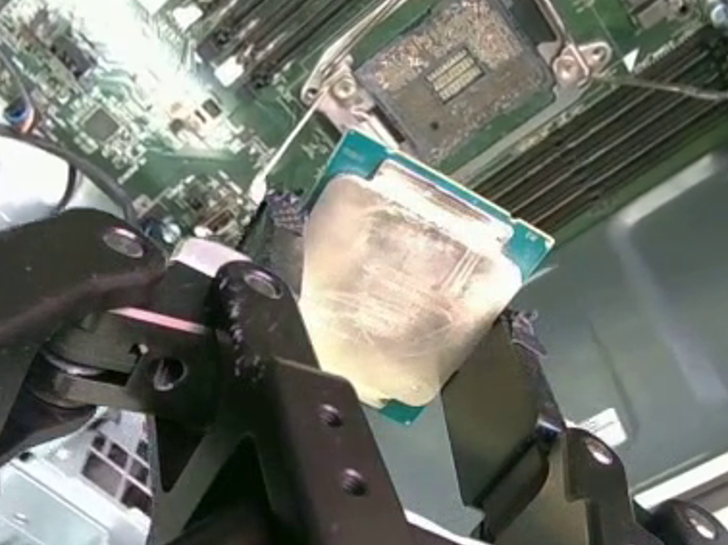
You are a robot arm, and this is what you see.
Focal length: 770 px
I'd like to know the width of the socket at [468, 66].
A. 12.6 cm
B. 24.1 cm
C. 6.6 cm
D. 3.4 cm
C
Compute the depth of the chip at [411, 276] in camera coordinates.
A. 14.3 cm
B. 49.9 cm
C. 32.9 cm
D. 21.7 cm
A
